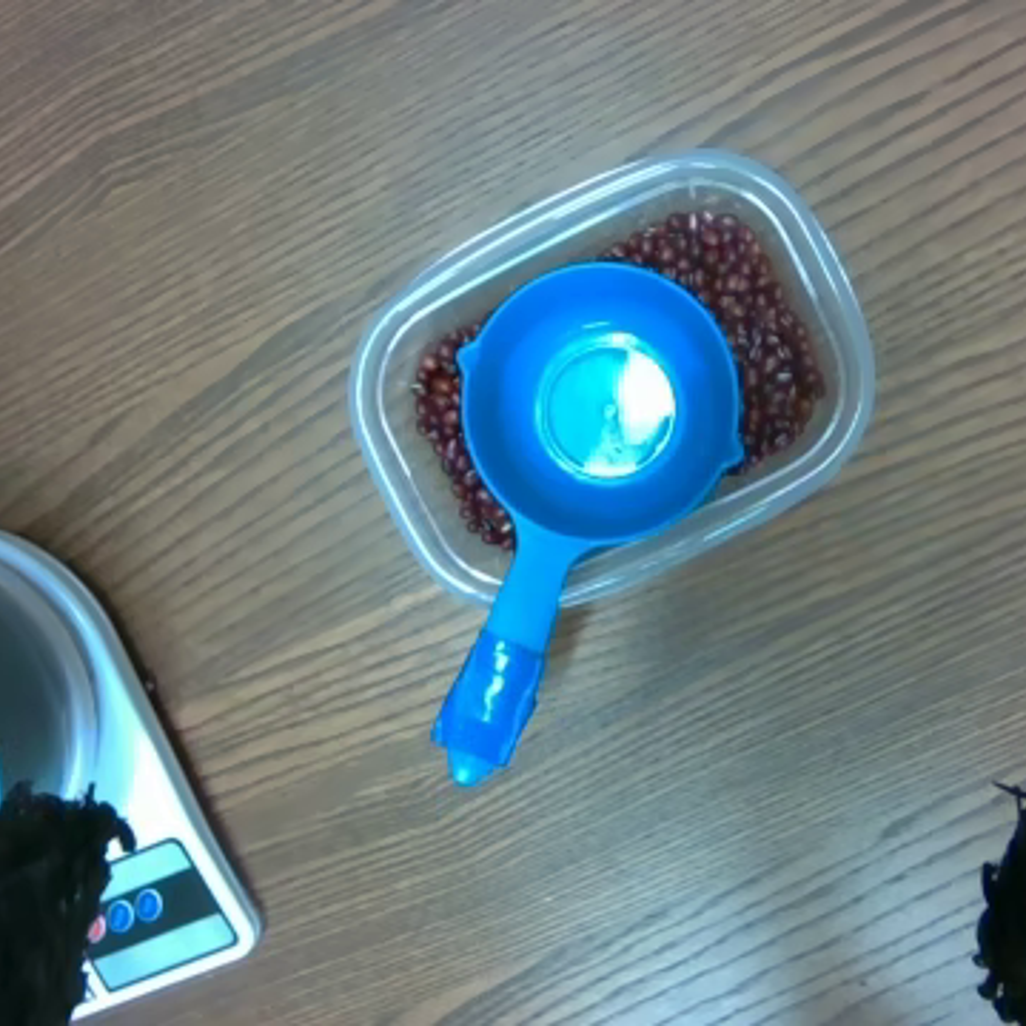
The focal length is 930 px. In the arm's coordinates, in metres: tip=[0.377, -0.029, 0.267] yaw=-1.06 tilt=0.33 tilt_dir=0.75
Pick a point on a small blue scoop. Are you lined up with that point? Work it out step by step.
Small blue scoop: pixel (597, 366)
Where the gripper would land: (612, 550)
Gap right in the picture ≈ -0.006 m
Gap up in the picture ≈ 0.058 m
Picture right, in the arm's axes = (cos(yaw), sin(yaw)) = (cos(-1.06), sin(-1.06)) = (0.489, -0.872)
Picture up, in the arm's axes = (-sin(yaw), cos(yaw)) = (0.872, 0.489)
Move = gap right × picture right + gap up × picture up = -0.006 × (0.489, -0.872) + 0.058 × (0.872, 0.489) = (0.048, 0.034) m
Goal = tip + move = (0.377, -0.029) + (0.048, 0.034) = (0.425, 0.005) m
Distance to move = √(0.048² + 0.034²) = 0.059 m
Lined up (within 0.02 m)? 0.059 ≥ 0.02, so no
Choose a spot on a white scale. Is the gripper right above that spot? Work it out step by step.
White scale: pixel (178, 927)
Where the gripper would land: (612, 550)
Gap right in the picture ≈ -0.183 m
Gap up in the picture ≈ -0.175 m
Picture right, in the arm's axes = (cos(yaw), sin(yaw)) = (cos(-1.06), sin(-1.06)) = (0.489, -0.872)
Picture up, in the arm's axes = (-sin(yaw), cos(yaw)) = (0.872, 0.489)
Move = gap right × picture right + gap up × picture up = -0.183 × (0.489, -0.872) + (-0.175) × (0.872, 0.489) = (-0.242, 0.074) m
Goal = tip + move = (0.377, -0.029) + (-0.242, 0.074) = (0.135, 0.045) m
Distance to move = √((-0.242)² + 0.074²) = 0.253 m
Lined up (within 0.02 m)? 0.253 ≥ 0.02, so no
